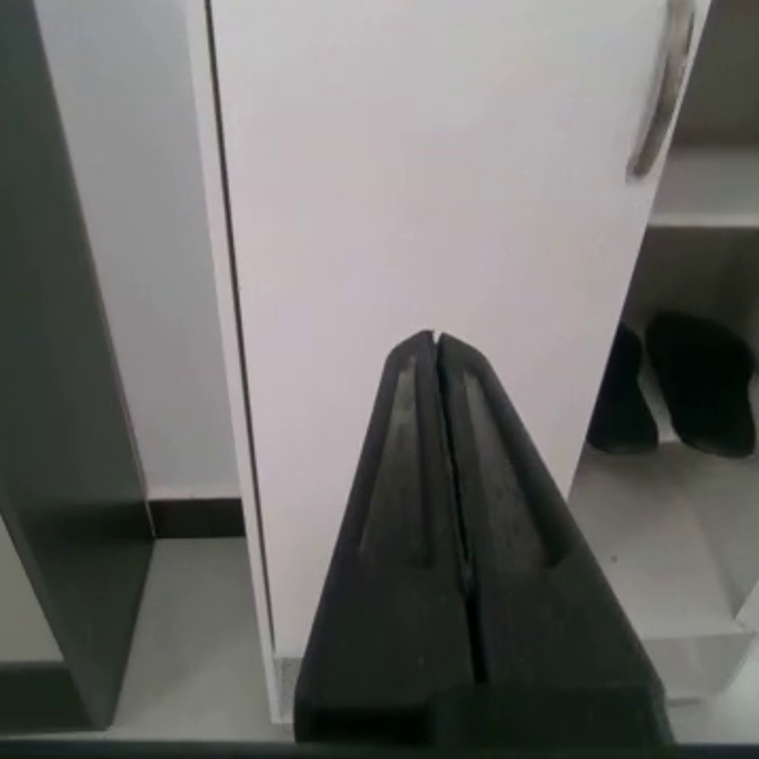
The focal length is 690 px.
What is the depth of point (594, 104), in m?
0.405
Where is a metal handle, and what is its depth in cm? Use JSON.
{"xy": [647, 143], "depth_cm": 41.6}
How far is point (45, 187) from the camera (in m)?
0.631
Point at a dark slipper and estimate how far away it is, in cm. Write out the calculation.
Position in the image: (700, 352)
Edge pixels: (661, 386), (750, 383)
Size in pixels = sqrt((750 - 661)^2 + (386 - 383)^2) = 89 px
Actual size: about 8.6 cm
Distance = focal length * actual size / size in pixels = 690 * 8.6 / 89 = 66.7 cm
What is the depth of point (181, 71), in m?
0.648
